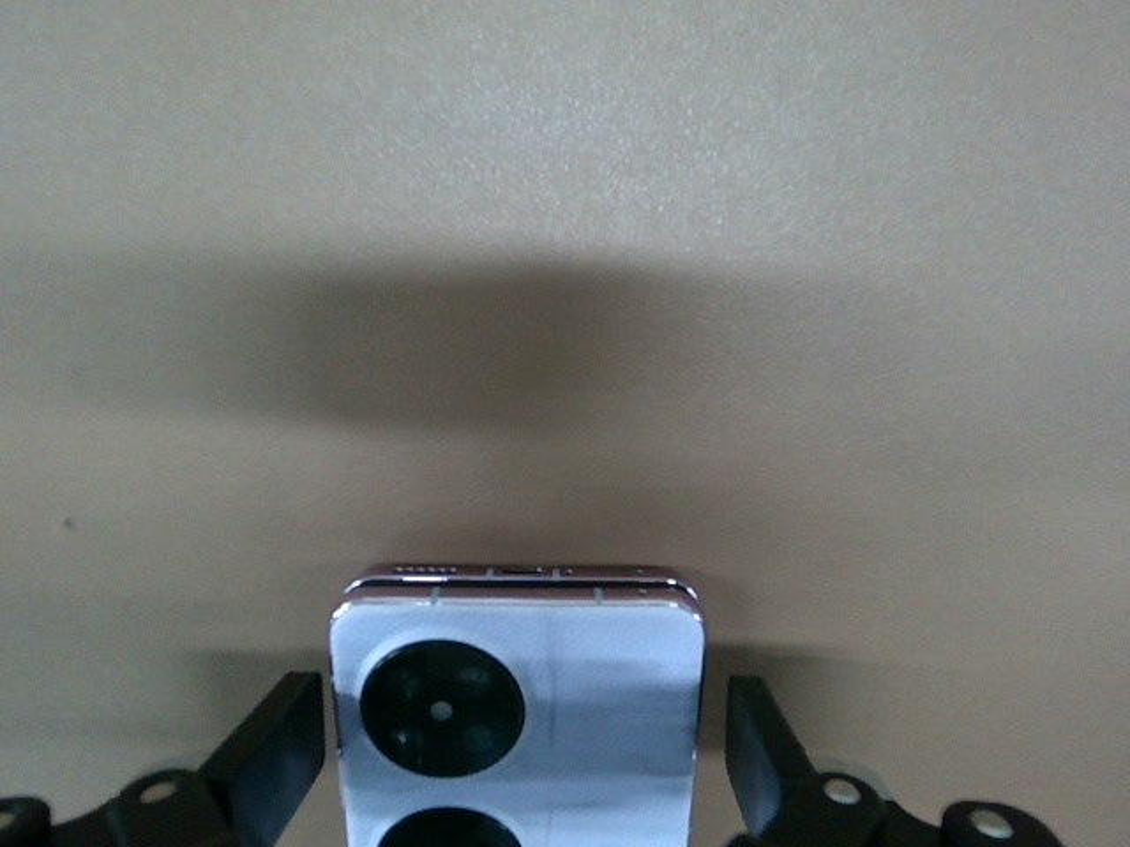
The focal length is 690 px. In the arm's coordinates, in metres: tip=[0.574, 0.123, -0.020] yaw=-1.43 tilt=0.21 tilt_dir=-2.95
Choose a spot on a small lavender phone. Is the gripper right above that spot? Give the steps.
Small lavender phone: pixel (530, 689)
Going straight down, the gripper lands at: (527, 689)
Offset right in the image ~ 0.003 m
Offset up in the image ~ 0.020 m
Image right, in the arm's axes = (cos(yaw), sin(yaw)) = (cos(-1.43), sin(-1.43)) = (0.140, -0.990)
Image up, in the arm's axes = (-sin(yaw), cos(yaw)) = (0.990, 0.140)
Move = offset right * image right + offset up * image up = 0.003 * (0.140, -0.990) + 0.020 * (0.990, 0.140) = (0.020, 0.000) m
Target = tip + move = (0.574, 0.123) + (0.020, 0.000) = (0.594, 0.123) m
Distance to move = sqrt(0.020**2 + 0.000**2) = 0.02000 m
Lined up (within 0.02 m)? 0.02000 >= 0.02, so no
